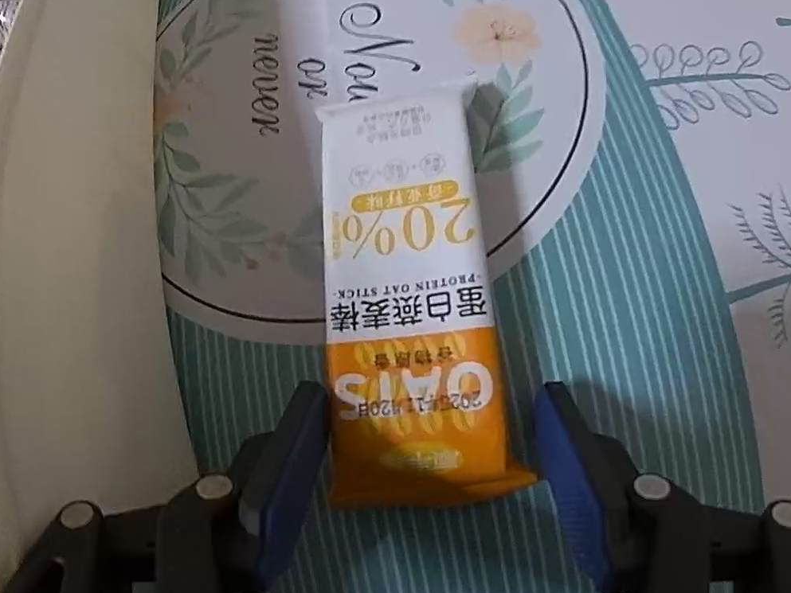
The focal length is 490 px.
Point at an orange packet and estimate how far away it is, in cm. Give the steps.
Position in the image: (413, 351)
Endpoints: (326, 313), (490, 287)
Span in the image = sqrt((490 - 326)^2 + (313 - 287)^2) = 166 px
True span ≈ 4.2 cm
Depth = focal length * true span / span in the image = 490 * 4.2 / 166 = 12.4 cm
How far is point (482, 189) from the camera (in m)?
0.15
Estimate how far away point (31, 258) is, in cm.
8.0
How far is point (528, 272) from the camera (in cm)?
13.9
